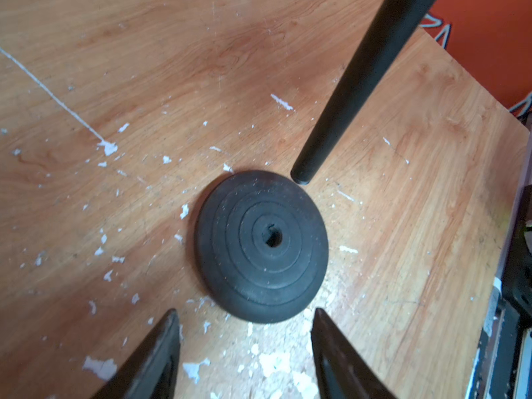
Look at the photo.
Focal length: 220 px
The slim black stand rod at pixel column 399, row 15 is how far from the camera, in centimetres? Answer in JSON.
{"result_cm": 8.0}

In the gripper frame, where vertically is the slim black stand rod at pixel column 399, row 15 compared with the gripper's line of pointing, in centimetres? Answer in JSON. Use signs: + is up.
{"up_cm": 10.5}

Which way is the slim black stand rod at pixel column 399, row 15 from the gripper, left or right? Answer in JSON.
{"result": "right"}

